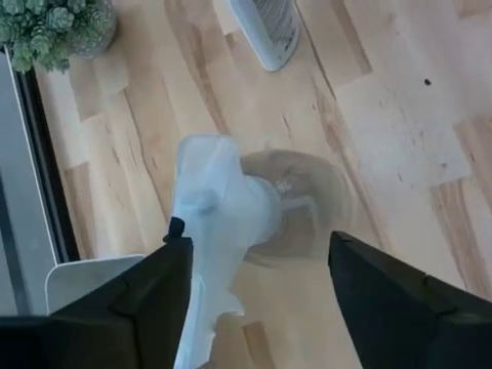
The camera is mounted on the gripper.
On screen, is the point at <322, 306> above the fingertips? no
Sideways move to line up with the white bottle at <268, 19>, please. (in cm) right 1.9 cm
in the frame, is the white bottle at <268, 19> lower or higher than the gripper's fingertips higher
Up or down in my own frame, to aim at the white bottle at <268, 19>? up
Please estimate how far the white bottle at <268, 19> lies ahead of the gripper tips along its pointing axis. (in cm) approximately 22.2 cm
